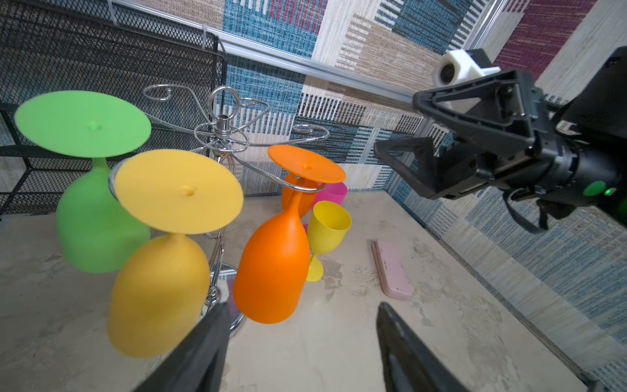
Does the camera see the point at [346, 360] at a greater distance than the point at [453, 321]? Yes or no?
No.
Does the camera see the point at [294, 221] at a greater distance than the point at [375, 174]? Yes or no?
No.
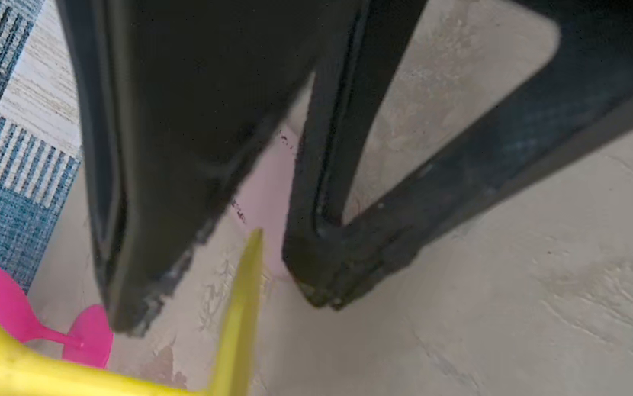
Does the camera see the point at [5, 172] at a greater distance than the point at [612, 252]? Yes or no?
Yes.
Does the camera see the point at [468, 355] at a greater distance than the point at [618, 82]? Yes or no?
Yes.
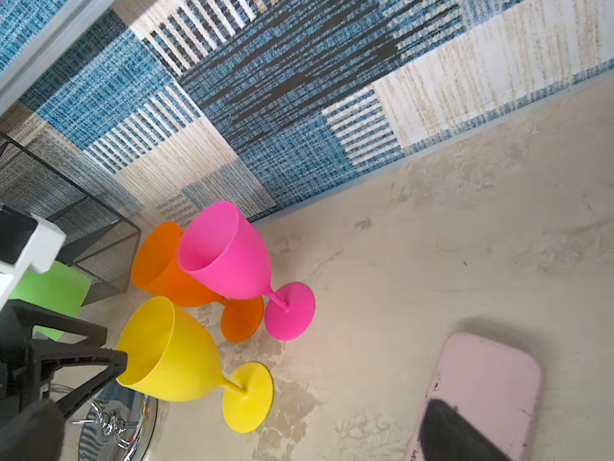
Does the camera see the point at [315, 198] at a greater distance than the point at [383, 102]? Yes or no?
Yes.
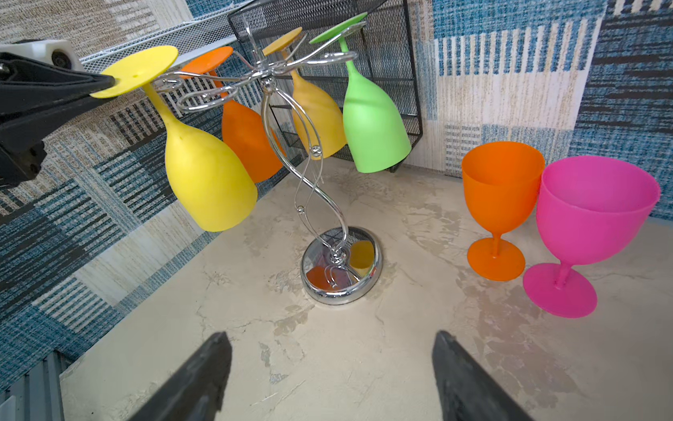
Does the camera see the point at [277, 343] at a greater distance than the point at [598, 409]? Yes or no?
Yes.
